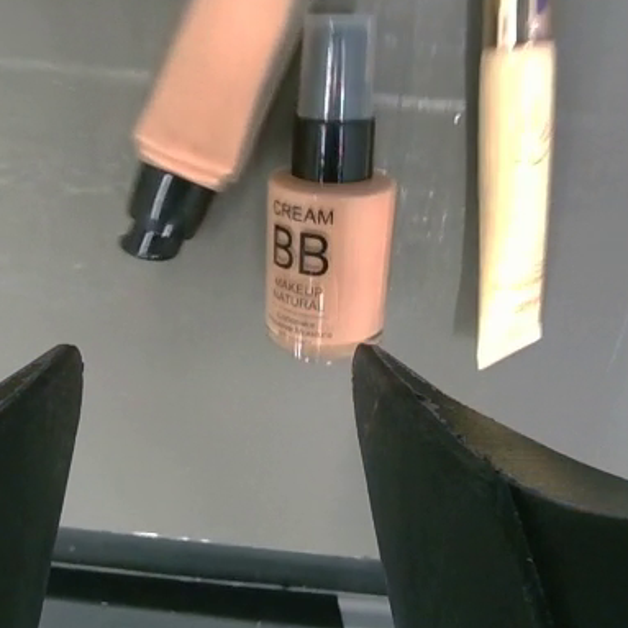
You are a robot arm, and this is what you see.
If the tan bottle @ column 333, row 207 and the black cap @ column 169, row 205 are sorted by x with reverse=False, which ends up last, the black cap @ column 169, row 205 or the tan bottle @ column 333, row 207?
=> the tan bottle
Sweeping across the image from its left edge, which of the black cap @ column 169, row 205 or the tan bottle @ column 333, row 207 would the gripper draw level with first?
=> the black cap
